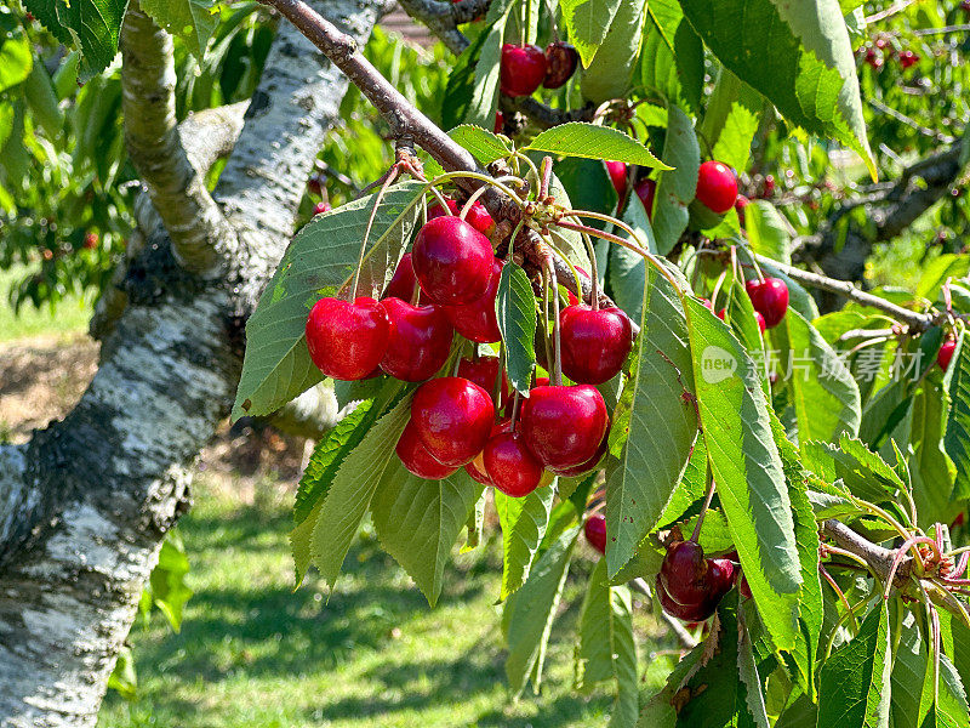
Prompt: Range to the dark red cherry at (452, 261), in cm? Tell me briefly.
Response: Measured from the camera, the dark red cherry at (452, 261) is 37.7cm away.

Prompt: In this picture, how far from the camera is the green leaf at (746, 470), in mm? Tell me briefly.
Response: From the lens, the green leaf at (746, 470) is about 380mm away.

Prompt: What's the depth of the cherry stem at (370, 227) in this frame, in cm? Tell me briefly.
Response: The distance between the lens and the cherry stem at (370, 227) is 39.0cm.

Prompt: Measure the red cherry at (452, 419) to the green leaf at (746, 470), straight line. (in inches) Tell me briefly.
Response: The distance from the red cherry at (452, 419) to the green leaf at (746, 470) is 3.3in.

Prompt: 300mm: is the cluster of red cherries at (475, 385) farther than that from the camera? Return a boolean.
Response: true

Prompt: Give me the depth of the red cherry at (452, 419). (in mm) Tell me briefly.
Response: The z-distance from the camera to the red cherry at (452, 419) is 397mm.

